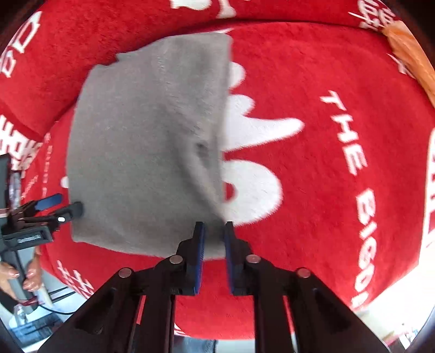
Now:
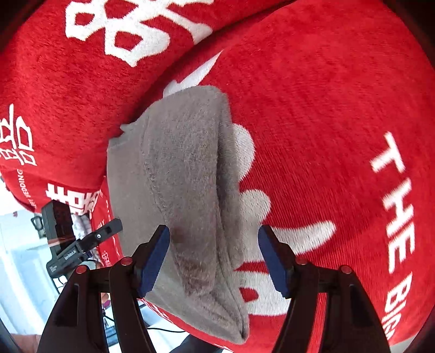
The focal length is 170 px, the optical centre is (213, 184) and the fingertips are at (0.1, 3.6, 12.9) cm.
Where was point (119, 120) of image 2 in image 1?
[124, 47]
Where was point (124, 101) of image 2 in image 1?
[145, 30]
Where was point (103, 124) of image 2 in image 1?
[110, 44]
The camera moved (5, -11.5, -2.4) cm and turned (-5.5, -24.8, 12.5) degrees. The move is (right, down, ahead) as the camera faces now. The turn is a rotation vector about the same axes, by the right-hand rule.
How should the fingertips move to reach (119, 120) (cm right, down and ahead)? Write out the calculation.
Match in image 1: (124, 47)
Lens distortion: too large to triangulate
Depth by eye ≈ 24.8 cm
Right of the camera ≈ -16.5 cm
Down from the camera ≈ -11.3 cm
From the fingertips = (right, down, depth) - fingertips = (-16.5, -11.3, 24.8) - (0.1, 3.6, 12.9) = (-16.6, -14.9, 11.9) cm
If I closed now, would that point be between the fingertips? no
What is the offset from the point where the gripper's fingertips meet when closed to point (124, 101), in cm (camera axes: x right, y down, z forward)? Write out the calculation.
Match in image 1: (145, 30)
Lens distortion: too large to triangulate
Depth by eye ≈ 21.0 cm
Right of the camera ≈ -13.6 cm
Down from the camera ≈ -12.6 cm
From the fingertips = (right, down, depth) - fingertips = (-13.6, -12.6, 21.0) - (0.1, 3.6, 12.9) = (-13.7, -16.2, 8.1) cm
If I closed now, would that point be between the fingertips? no
